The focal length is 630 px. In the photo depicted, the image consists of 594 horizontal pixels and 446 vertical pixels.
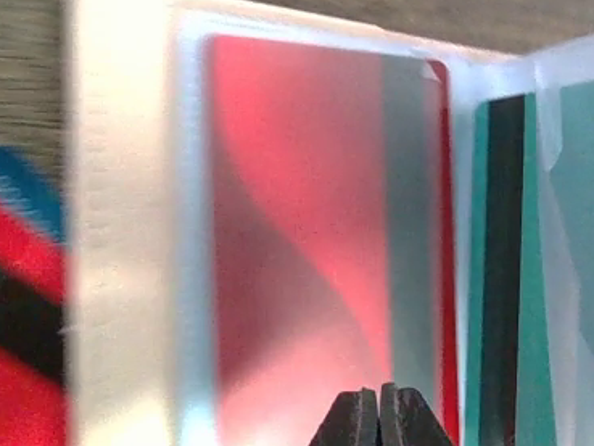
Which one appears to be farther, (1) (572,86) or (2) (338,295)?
(2) (338,295)

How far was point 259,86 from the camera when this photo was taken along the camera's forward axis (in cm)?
11.5

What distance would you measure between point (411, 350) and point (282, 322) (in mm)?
31

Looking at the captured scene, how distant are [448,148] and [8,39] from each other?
0.279ft

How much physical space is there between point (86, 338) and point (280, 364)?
3.4 cm

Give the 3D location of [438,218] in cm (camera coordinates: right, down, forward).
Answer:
(3.1, -0.1, 13.5)

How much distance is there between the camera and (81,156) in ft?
0.34

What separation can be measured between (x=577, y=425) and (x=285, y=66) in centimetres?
8.5

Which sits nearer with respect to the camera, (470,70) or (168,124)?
(168,124)

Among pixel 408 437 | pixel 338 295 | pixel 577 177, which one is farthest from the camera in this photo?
pixel 338 295

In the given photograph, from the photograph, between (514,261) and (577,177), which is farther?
(514,261)

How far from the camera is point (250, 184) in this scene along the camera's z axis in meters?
0.12

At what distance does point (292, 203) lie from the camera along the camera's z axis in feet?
0.39

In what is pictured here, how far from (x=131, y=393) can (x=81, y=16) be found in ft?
0.20

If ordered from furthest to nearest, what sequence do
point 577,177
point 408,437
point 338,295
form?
point 338,295 > point 577,177 > point 408,437

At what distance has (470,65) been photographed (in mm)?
141

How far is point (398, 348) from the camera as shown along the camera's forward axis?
131 mm

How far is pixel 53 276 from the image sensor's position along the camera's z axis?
0.345 ft

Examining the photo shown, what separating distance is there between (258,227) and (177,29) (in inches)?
1.46

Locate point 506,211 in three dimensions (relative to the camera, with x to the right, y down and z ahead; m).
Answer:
(0.043, -0.002, 0.127)

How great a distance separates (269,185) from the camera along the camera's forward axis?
11.7 centimetres

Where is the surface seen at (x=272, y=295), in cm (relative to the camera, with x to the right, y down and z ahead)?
(-0.4, 1.3, 11.8)

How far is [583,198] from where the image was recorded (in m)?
0.10
